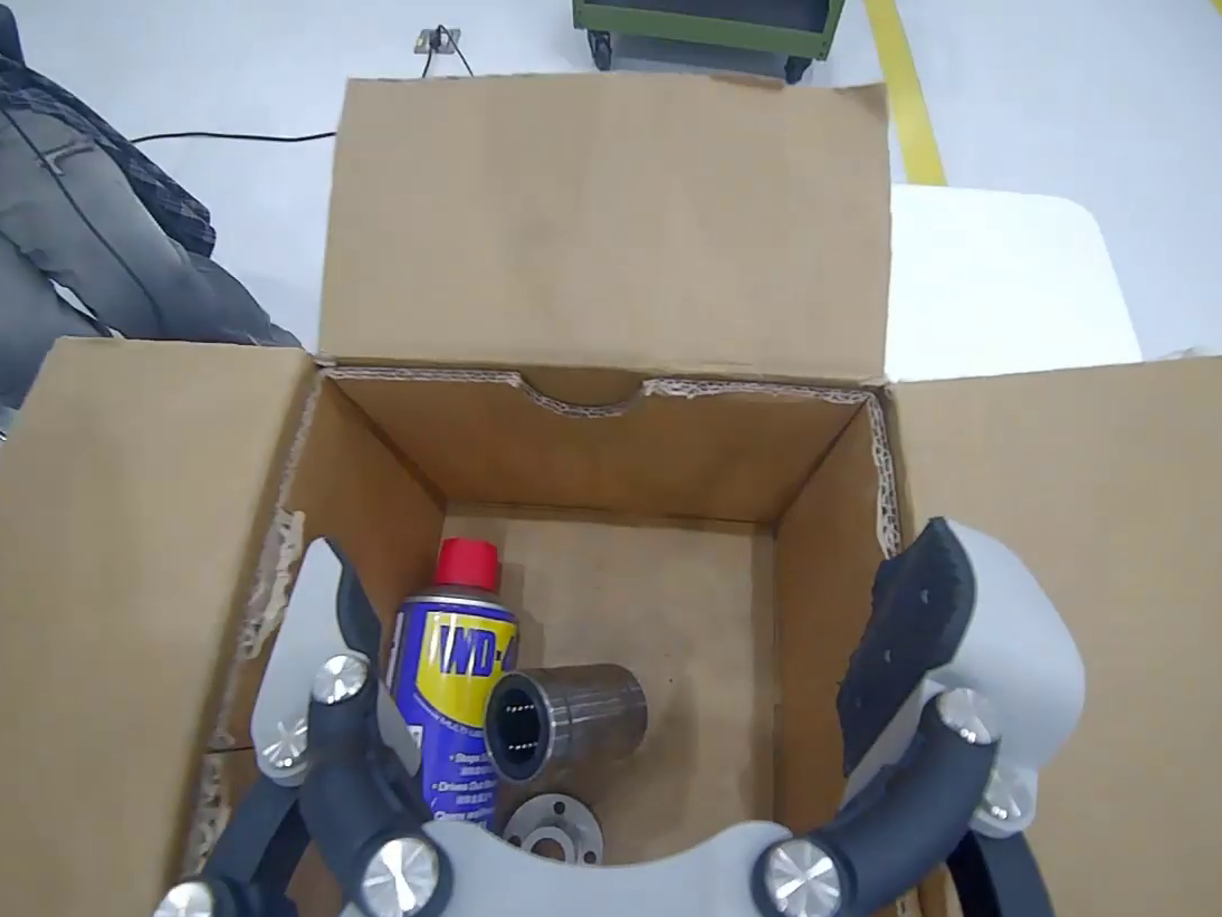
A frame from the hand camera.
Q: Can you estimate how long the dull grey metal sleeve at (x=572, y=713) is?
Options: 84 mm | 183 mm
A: 84 mm
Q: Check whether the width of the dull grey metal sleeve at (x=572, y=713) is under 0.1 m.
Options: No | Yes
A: Yes
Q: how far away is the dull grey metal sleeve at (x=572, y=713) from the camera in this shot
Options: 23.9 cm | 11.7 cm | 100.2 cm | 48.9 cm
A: 23.9 cm
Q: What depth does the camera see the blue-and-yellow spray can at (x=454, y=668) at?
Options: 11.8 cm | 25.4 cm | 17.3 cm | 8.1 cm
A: 25.4 cm
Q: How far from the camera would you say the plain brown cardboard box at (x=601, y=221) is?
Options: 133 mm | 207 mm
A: 207 mm
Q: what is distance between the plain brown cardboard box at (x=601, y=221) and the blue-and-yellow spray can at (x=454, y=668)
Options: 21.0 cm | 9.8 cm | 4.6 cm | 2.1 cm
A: 21.0 cm
